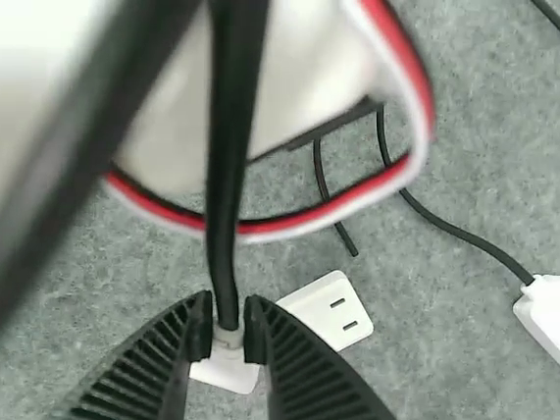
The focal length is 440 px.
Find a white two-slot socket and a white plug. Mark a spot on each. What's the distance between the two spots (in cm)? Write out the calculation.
White two-slot socket: pixel (330, 308), depth ≈ 21.8 cm
White plug: pixel (221, 373), depth ≈ 13.2 cm
Difference across the image ≈ 4.7 cm
Depth difference = 21.8 - 13.2 = 8.6 cm
Straight-line distance = √(difference across the image² + depth difference²) = √(4.7² + 8.6²) = 9.8 cm
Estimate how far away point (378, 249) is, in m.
0.23
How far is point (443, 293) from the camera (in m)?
0.23
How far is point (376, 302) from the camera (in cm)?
22.6
